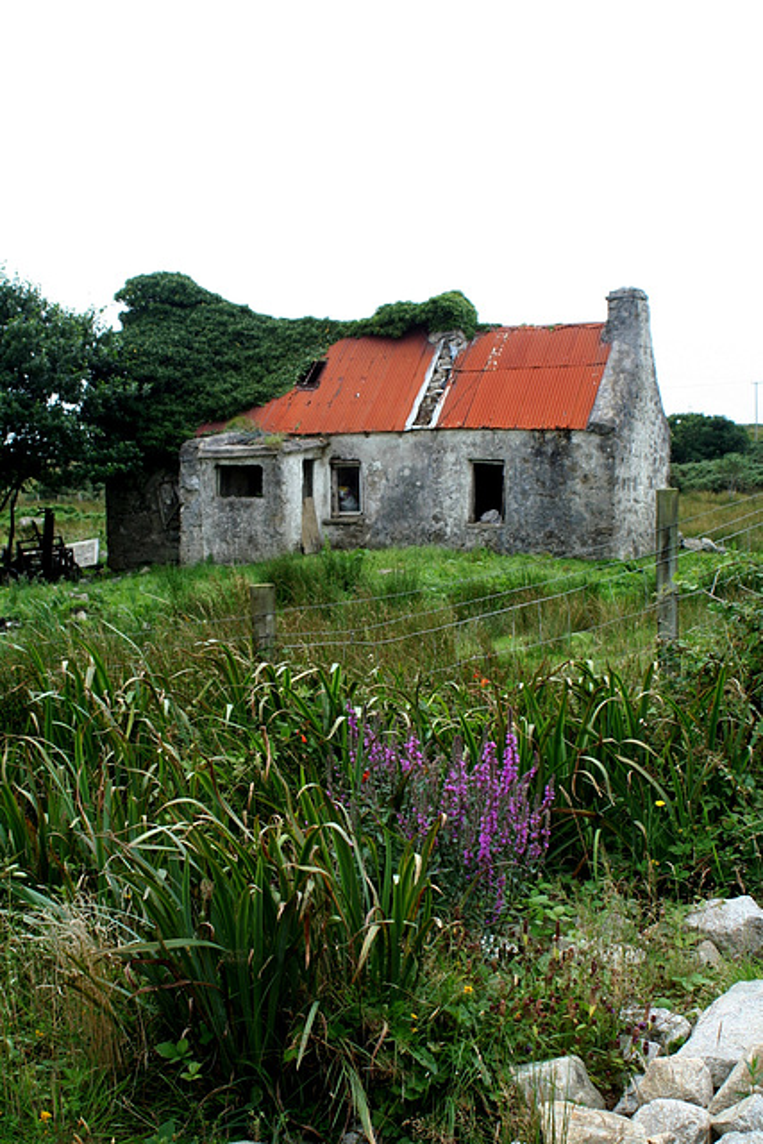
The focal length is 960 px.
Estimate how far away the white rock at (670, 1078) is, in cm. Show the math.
Opposite edges: (637, 1083), (713, 1087)
True span ≈ 25.3 cm
Span in the image = √((713 - 637)² + (1087 - 1083)²) = 76 px
Depth = focal length × true span / span in the image = 960 × 25.3 / 76 = 319.6 cm
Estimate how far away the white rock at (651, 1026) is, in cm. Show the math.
Opposite edges: (625, 1009), (683, 1042)
True span ≈ 24.7 cm
Span in the image = √((683 - 625)² + (1042 - 1009)²) = 67 px
Depth = focal length × true span / span in the image = 960 × 24.7 / 67 = 353.9 cm
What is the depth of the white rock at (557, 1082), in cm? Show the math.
Opposite edges: (510, 1069), (604, 1108)
True span ≈ 34.1 cm
Span in the image = √((604 - 510)² + (1108 - 1069)²) = 102 px
Depth = focal length × true span / span in the image = 960 × 34.1 / 102 = 320.9 cm
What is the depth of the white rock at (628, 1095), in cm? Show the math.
Opposite edges: (642, 1074), (621, 1115)
True span ≈ 15.6 cm
Span in the image = √((642 - 621)² + (1115 - 1074)²) = 46 px
Depth = focal length × true span / span in the image = 960 × 15.6 / 46 = 325.6 cm
